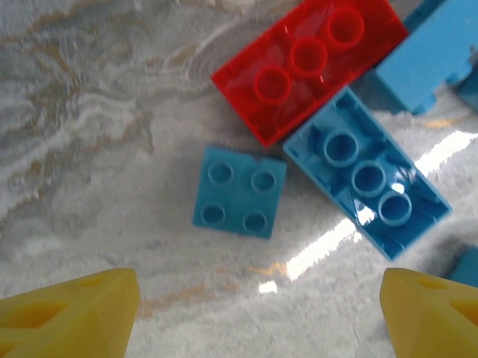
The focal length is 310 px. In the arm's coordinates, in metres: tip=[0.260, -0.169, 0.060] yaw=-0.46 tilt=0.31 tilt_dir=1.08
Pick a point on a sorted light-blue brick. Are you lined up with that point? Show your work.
Sorted light-blue brick: at (342, 147)
Where the gripper would land: (258, 247)
Error right in the image: about 0.032 m
Error up in the image: about 0.039 m
Image right, in the arm's axes = (cos(yaw), sin(yaw)) = (cos(-0.46), sin(-0.46)) = (0.896, -0.444)
Image up, in the arm's axes = (-sin(yaw), cos(yaw)) = (0.444, 0.896)
Move = error right * image right + error up * image up = 0.032 * (0.896, -0.444) + 0.039 * (0.444, 0.896) = (0.046, 0.021) m
Goal = tip + move = (0.260, -0.169) + (0.046, 0.021) = (0.306, -0.148) m
Distance to move = sqrt(0.046^2 + 0.021^2) = 0.051 m
Lined up (within 0.02 m)? 0.051 >= 0.02, so no
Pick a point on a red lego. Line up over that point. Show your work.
Red lego: at (346, 27)
Where the gripper would land: (258, 247)
Error right in the image: about 0.032 m
Error up in the image: about 0.083 m
Image right, in the arm's axes = (cos(yaw), sin(yaw)) = (cos(-0.46), sin(-0.46)) = (0.896, -0.444)
Image up, in the arm's axes = (-sin(yaw), cos(yaw)) = (0.444, 0.896)
Move = error right * image right + error up * image up = 0.032 * (0.896, -0.444) + 0.083 * (0.444, 0.896) = (0.066, 0.060) m
Goal = tip + move = (0.260, -0.169) + (0.066, 0.060) = (0.326, -0.109) m
Distance to move = sqrt(0.066^2 + 0.060^2) = 0.089 m
Lined up before the move (within 0.02 m)? 0.089 >= 0.02, so no
